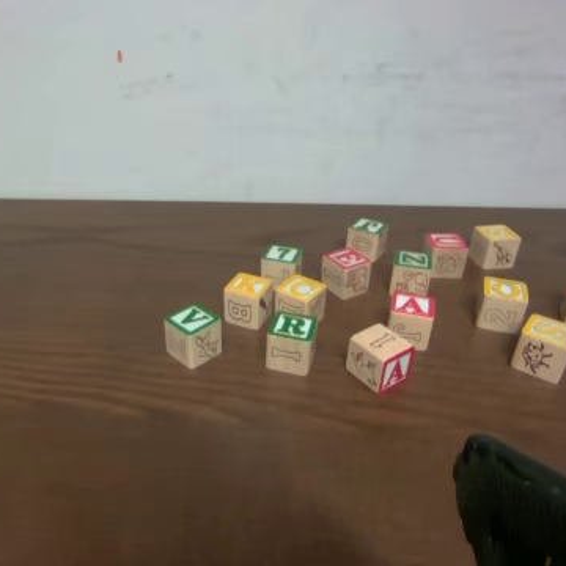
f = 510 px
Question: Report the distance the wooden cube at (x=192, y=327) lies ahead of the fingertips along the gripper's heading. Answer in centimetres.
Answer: About 23.3 cm

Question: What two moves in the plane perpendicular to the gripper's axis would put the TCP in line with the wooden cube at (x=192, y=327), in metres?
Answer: Left by 0.011 m, down by 0.111 m

